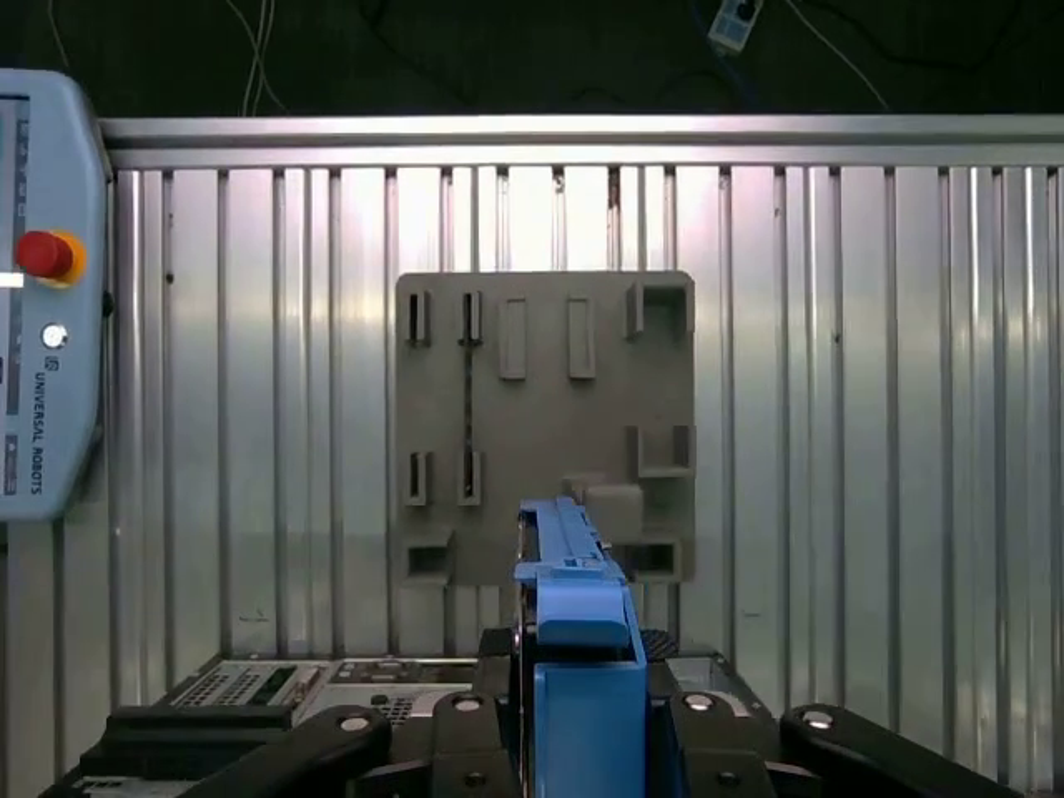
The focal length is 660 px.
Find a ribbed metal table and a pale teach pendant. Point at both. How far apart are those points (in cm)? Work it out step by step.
Ribbed metal table: pixel (865, 418), depth ≈ 47.3 cm
Pale teach pendant: pixel (47, 383), depth ≈ 42.9 cm
Offset across the image ≈ 56.0 cm
Depth offset = 47.3 - 42.9 = 4.4 cm
Distance = sqrt(offset across the image^2 + depth offset^2) = sqrt(56.0^2 + 4.4^2) = 56.2 cm
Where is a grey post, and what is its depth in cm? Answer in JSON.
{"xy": [610, 501], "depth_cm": 32.3}
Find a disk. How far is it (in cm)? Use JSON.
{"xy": [569, 574], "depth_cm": 14.3}
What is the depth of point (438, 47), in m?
1.30
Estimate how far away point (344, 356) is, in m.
0.47
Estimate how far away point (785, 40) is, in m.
1.30
